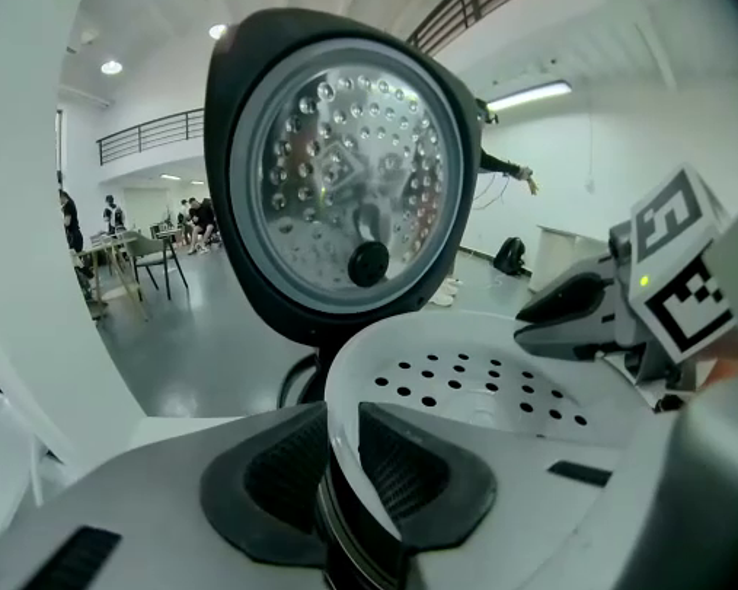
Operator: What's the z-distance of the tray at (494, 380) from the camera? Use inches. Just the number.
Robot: 7.1
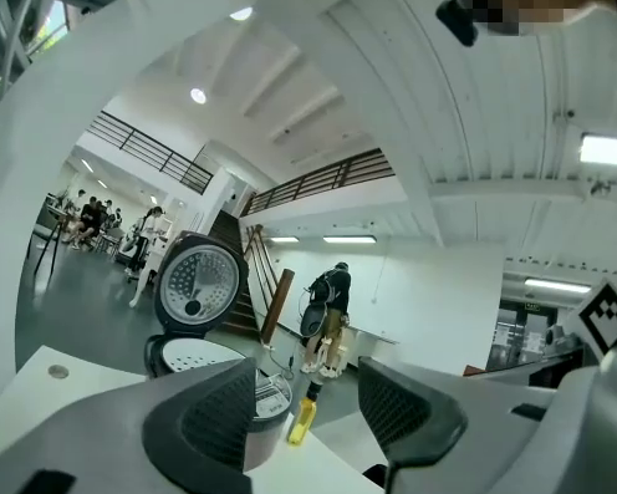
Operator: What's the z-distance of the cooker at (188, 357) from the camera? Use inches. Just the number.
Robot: 15.0
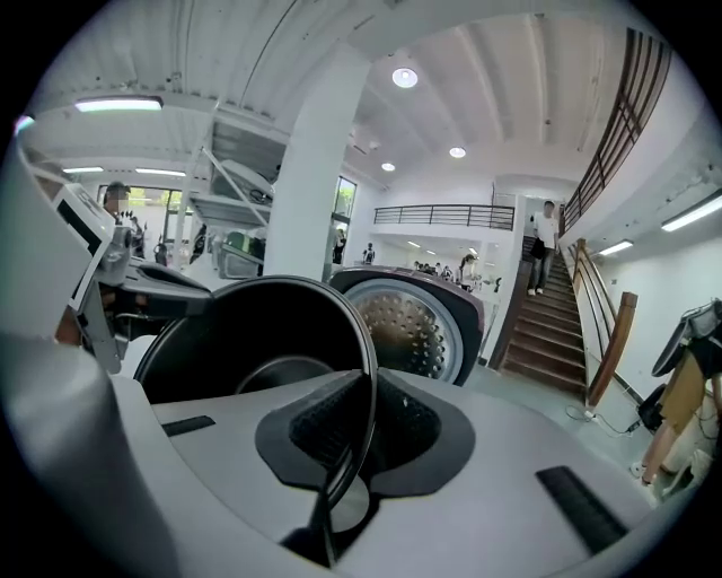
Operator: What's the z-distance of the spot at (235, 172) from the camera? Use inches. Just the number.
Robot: 25.0
